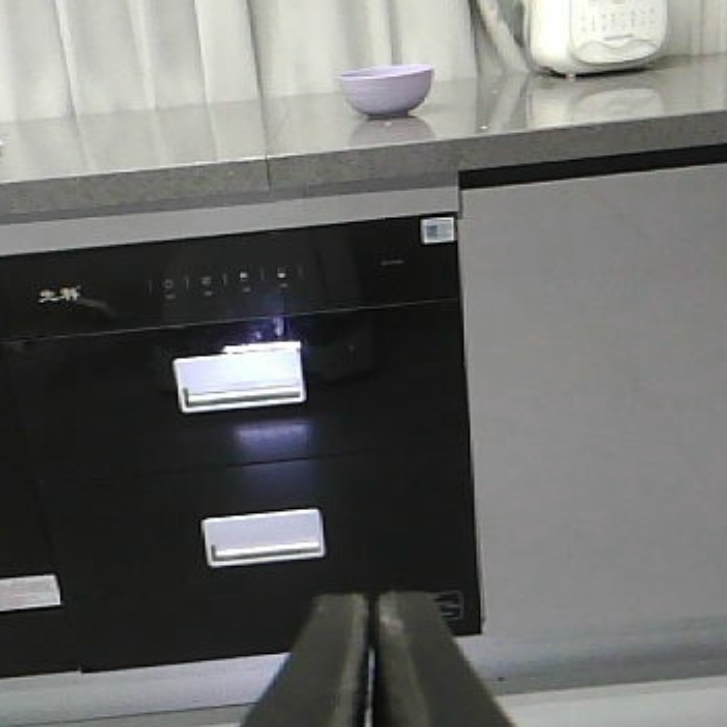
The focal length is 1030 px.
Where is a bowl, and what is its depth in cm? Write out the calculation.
Pixel: (386, 88)
Edge pixels: (345, 96), (430, 88)
Size in pixels = √((430 - 345)² + (96 - 88)²) = 85 px
Physical size ≈ 11.3 cm
Distance = focal length · physical size / size in pixels = 1030 · 11.3 / 85 = 136.9 cm
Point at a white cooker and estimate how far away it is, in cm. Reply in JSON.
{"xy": [601, 7], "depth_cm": 154.1}
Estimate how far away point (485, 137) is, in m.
1.196
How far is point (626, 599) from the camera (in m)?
1.483
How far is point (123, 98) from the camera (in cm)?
180.0
